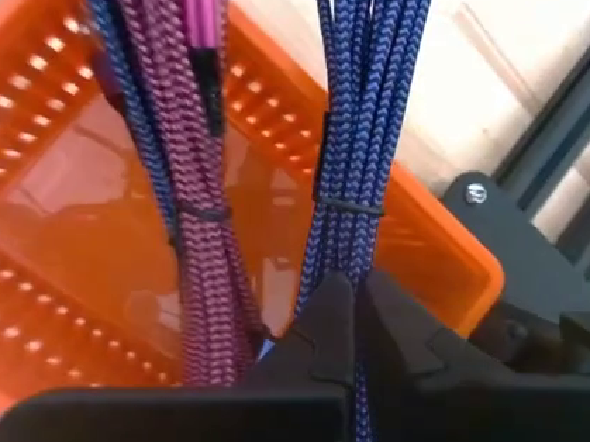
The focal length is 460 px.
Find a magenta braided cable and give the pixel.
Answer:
(178,141)

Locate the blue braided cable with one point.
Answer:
(375, 113)

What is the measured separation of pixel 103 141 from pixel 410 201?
4.48 inches

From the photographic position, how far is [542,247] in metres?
0.203

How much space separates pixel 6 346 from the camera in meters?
0.125

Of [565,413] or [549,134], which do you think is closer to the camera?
[565,413]

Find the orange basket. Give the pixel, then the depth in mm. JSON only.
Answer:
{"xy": [31, 224], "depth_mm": 167}

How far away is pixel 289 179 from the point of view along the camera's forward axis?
0.194 meters

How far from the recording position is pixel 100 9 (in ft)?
0.341

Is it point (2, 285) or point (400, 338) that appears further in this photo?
point (2, 285)

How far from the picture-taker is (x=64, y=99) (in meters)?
0.152

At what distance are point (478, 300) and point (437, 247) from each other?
21mm

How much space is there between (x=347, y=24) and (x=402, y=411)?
8.5 cm

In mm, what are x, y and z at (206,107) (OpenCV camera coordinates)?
(-21, -27, 107)

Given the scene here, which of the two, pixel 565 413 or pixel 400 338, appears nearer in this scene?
pixel 565 413

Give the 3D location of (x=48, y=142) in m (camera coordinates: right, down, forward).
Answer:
(-0.088, -0.028, 0.164)

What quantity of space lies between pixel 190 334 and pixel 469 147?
16.0 cm

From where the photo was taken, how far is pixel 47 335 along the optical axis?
0.143 meters

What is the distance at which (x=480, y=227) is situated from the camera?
0.638ft

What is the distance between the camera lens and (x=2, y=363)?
11.9cm
